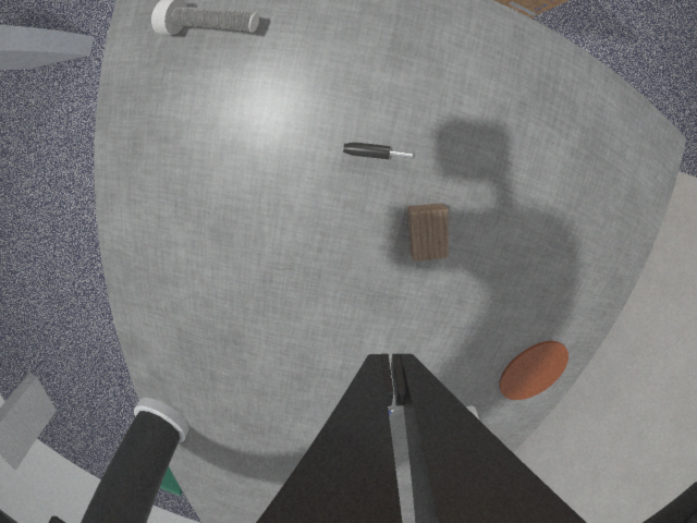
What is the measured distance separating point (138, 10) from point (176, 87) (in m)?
0.095

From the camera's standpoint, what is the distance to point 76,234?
39.15 inches

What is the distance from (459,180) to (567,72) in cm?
14.3

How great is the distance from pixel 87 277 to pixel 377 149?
153.7 centimetres

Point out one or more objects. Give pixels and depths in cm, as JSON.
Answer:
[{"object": "block", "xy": [428, 231], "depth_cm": 22.3}, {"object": "bolt", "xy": [178, 16], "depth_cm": 14.9}, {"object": "coaster", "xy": [534, 371], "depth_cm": 30.5}, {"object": "plug", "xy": [373, 150], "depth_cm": 20.5}]

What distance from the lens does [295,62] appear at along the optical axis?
0.187 metres

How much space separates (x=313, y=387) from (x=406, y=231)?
200 mm

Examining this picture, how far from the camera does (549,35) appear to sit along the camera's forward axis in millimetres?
164

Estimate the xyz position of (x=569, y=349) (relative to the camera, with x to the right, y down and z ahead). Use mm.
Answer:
(268, 107, 297)

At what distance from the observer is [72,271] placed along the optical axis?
1.077 m

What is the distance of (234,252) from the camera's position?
25.2 cm

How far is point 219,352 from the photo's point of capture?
302 mm

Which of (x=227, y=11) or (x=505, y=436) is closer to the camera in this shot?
(x=227, y=11)

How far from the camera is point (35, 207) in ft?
3.063

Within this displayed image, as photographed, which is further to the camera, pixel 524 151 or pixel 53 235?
pixel 53 235

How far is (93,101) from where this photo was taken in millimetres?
763

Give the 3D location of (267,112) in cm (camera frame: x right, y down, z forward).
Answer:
(-6.0, -10.9, 20.3)

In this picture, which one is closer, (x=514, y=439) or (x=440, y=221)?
(x=440, y=221)
